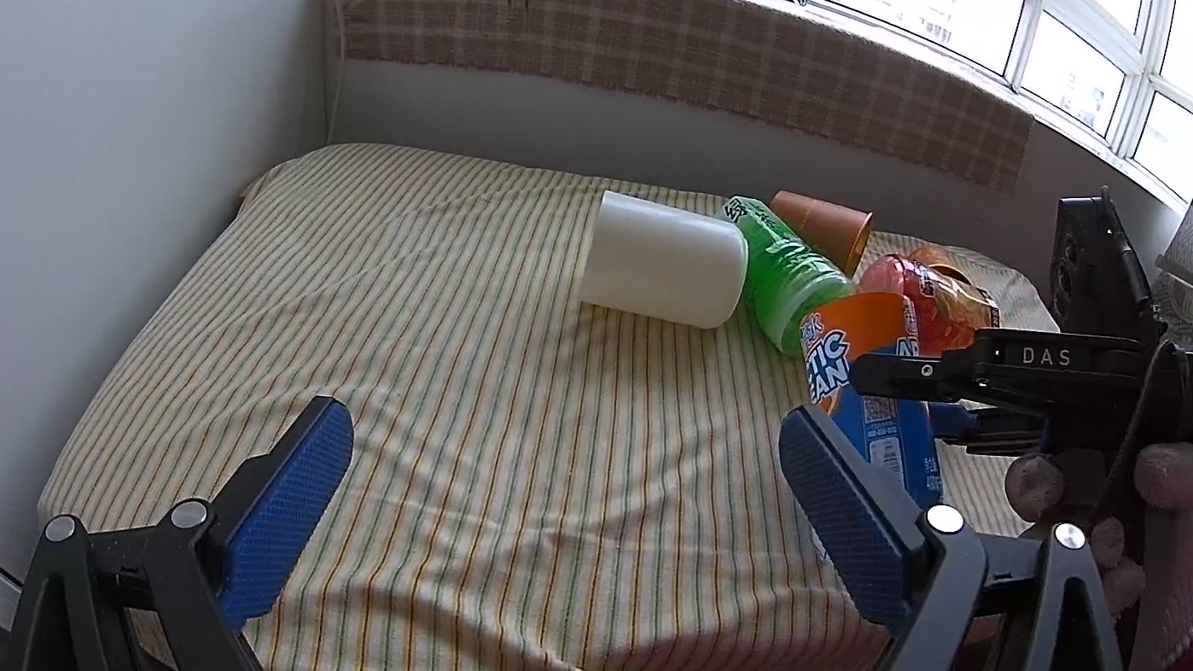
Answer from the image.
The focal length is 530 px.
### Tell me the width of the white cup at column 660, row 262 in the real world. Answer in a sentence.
The white cup at column 660, row 262 is roughly 9.5 centimetres across.

